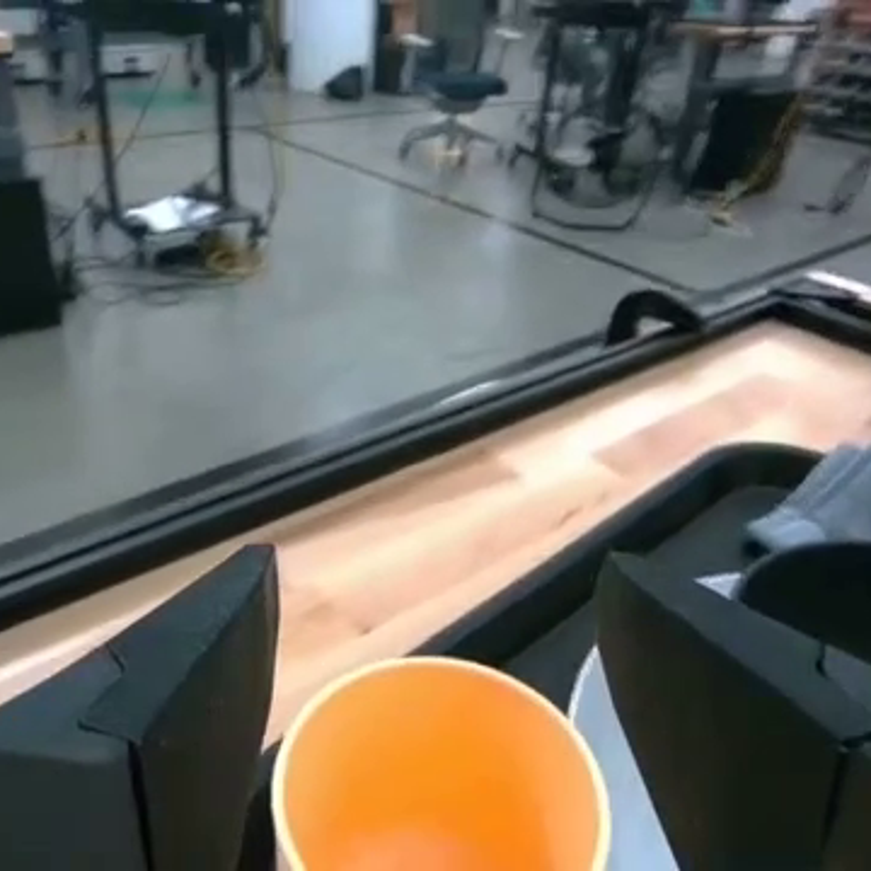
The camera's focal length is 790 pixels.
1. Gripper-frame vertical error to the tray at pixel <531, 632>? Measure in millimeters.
153 millimeters down
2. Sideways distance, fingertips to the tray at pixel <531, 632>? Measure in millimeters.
66 millimeters right
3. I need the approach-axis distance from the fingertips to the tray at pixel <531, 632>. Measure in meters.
0.218 meters
